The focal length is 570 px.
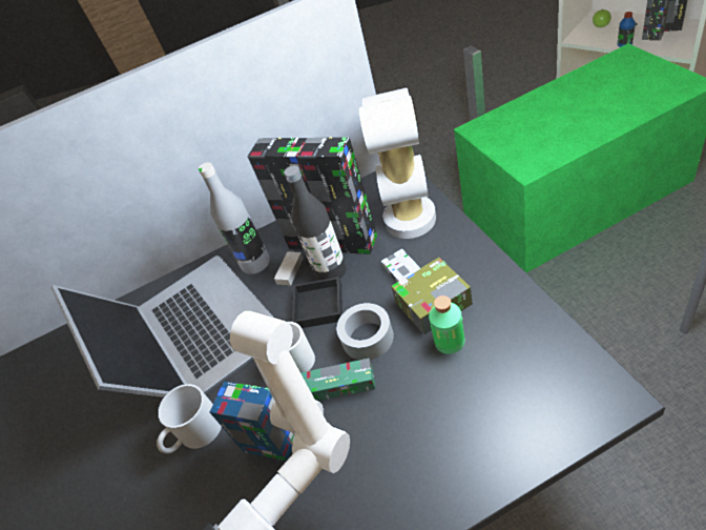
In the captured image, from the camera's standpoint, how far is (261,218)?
5.447ft

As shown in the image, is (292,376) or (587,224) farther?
(587,224)

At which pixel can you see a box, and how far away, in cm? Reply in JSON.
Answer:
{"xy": [339, 380], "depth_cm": 107.8}

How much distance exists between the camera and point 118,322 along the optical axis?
4.088 ft

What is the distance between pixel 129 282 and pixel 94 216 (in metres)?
0.240

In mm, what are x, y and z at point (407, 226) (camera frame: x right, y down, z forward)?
(126, -89, 1317)

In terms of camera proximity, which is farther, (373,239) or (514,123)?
(514,123)

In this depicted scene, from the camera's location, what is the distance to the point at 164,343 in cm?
127.9

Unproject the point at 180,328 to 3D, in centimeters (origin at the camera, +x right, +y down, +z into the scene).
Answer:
(-39.4, 14.5, 129.7)

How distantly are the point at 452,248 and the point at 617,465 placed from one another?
0.814 meters

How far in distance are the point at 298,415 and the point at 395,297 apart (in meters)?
0.437

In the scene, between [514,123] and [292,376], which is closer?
[292,376]

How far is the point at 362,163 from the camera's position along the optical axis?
5.569ft

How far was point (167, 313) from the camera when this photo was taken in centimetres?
133.8

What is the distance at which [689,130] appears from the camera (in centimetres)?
195.1

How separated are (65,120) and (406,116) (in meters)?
0.766

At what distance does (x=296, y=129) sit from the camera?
153.2cm

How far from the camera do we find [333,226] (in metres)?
1.293
